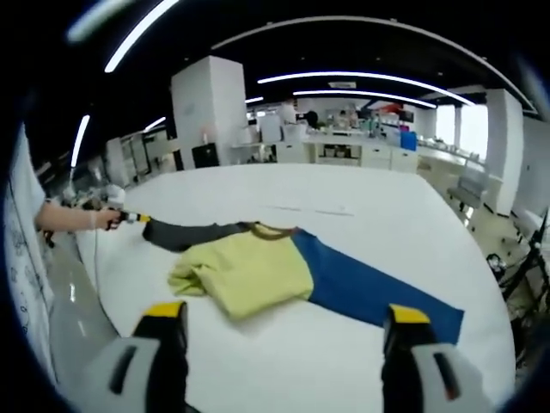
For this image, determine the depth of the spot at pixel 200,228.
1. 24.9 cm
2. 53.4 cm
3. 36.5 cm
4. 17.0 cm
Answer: 2
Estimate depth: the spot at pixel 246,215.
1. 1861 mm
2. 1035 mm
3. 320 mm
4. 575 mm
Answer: 4
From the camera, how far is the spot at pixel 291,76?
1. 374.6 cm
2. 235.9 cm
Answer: 1
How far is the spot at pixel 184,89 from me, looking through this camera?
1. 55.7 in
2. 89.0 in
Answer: 2
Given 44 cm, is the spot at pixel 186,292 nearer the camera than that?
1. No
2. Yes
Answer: 2
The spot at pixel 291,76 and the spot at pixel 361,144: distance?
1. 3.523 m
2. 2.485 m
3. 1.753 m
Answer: 1
